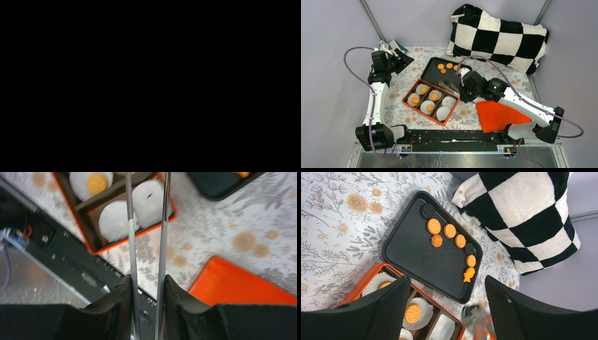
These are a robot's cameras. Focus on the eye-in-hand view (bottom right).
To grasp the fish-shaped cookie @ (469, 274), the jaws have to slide right.
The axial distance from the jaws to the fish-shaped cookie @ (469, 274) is 226 mm.
